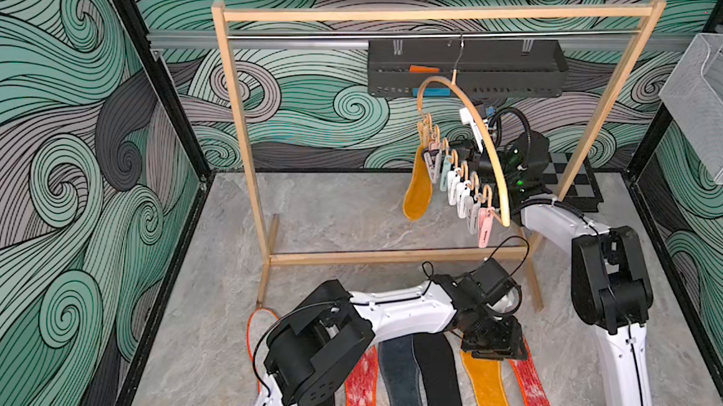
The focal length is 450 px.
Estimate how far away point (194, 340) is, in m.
0.933
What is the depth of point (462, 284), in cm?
74.5
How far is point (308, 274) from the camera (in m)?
1.034
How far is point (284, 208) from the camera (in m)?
1.158
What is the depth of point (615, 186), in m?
1.216
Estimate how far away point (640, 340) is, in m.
0.636
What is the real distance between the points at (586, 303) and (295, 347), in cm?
39.9
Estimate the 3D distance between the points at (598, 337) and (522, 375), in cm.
24.1
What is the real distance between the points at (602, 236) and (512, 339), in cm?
23.8
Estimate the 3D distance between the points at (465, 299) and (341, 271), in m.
0.416
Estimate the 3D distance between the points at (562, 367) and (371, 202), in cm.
58.6
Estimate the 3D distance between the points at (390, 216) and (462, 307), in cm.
50.8
